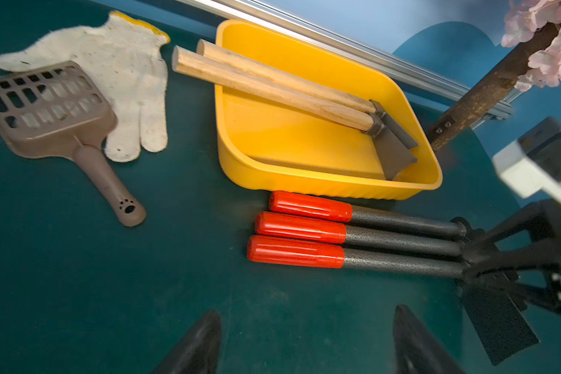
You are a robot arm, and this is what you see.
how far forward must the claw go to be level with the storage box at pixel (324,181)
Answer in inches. Approx. 7.8 inches.
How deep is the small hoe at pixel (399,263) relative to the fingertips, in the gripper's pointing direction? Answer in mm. Approx. 179 millimeters.
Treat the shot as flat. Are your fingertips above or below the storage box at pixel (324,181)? Below.
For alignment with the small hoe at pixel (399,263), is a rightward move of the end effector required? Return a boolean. True
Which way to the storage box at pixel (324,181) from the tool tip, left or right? Right.
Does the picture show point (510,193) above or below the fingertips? Above.
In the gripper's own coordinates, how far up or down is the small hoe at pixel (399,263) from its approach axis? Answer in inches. Down: 6.5 inches.
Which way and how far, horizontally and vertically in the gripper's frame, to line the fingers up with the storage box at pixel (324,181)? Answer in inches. Right: 0.9 inches; down: 2.3 inches.
